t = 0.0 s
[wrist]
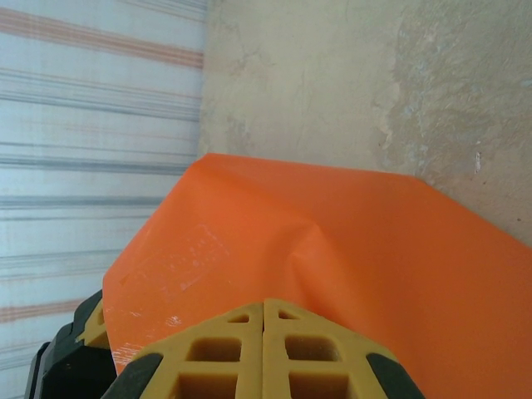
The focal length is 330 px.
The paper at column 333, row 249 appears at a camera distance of 4.5 in.
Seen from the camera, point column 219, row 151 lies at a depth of 22.4 in.
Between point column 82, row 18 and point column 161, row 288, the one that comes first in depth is point column 161, row 288.
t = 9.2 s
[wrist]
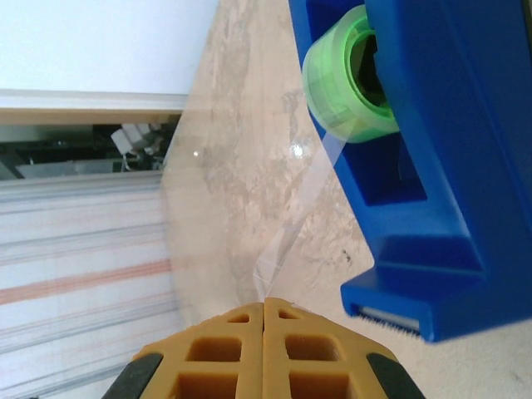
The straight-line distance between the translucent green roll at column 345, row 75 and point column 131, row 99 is 23.1 in.
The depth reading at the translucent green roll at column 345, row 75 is 4.0 in.
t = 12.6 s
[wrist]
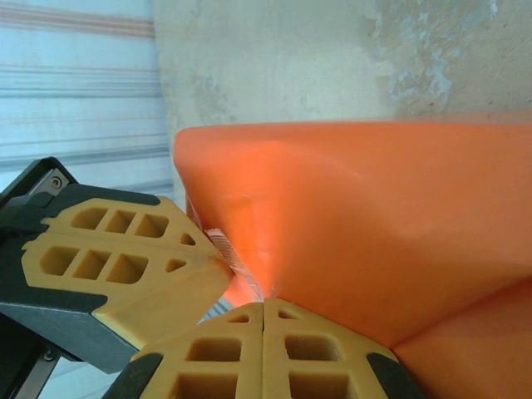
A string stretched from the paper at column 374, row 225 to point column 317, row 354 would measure 1.3 in.
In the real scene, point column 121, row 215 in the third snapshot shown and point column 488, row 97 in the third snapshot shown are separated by 7.5 in, point to point.
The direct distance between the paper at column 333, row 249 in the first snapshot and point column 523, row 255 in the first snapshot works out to 4.7 in.
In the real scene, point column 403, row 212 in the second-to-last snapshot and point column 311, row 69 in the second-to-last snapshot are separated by 2.4 in, point to point.
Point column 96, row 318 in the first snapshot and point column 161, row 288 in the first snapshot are 1.3 in apart.
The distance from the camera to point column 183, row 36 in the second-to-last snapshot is 18.8 in.
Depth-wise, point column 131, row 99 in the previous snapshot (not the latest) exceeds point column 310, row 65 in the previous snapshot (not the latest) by 19.3 in.
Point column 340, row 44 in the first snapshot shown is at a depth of 11.8 in.
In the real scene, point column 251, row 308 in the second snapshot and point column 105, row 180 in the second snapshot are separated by 35.2 in, point to point.
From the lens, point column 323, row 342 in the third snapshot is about 2.8 in away.
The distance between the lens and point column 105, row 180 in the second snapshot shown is 34.3 in.
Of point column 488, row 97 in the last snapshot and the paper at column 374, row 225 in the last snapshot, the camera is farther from point column 488, row 97 in the last snapshot.
